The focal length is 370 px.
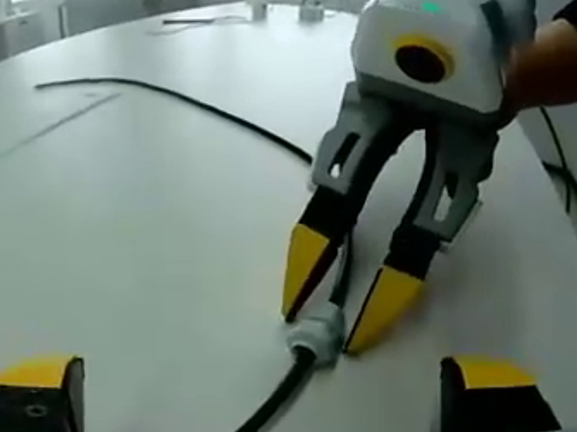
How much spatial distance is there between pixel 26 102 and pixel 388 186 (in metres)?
0.520

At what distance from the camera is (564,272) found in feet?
0.755

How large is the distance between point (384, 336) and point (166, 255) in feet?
0.457

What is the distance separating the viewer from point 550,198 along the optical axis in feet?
1.047

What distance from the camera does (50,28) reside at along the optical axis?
247.3cm

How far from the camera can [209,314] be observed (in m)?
0.189

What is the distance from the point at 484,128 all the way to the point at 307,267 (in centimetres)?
11.9

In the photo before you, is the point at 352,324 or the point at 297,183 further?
the point at 297,183

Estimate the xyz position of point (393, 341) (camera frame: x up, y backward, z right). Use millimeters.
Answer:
(-68, -183, 57)

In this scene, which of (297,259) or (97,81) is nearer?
(297,259)

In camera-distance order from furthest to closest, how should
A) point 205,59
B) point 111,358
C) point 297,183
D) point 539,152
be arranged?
point 539,152 > point 205,59 > point 297,183 > point 111,358

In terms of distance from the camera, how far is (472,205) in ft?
0.546

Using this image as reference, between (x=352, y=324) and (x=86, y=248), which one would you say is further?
(x=86, y=248)

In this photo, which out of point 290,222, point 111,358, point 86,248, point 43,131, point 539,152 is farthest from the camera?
point 539,152

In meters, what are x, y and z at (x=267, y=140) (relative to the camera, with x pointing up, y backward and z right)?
(0.076, -0.360, -0.020)

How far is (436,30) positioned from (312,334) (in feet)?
0.465

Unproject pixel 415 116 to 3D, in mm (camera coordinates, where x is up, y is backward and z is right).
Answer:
(54, -187, 71)

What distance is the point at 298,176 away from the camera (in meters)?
0.310

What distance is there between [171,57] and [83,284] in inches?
22.42

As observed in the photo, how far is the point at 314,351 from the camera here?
161 millimetres

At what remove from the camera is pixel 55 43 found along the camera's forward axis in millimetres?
827

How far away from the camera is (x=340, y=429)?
0.142m

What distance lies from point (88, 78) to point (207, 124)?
306 millimetres
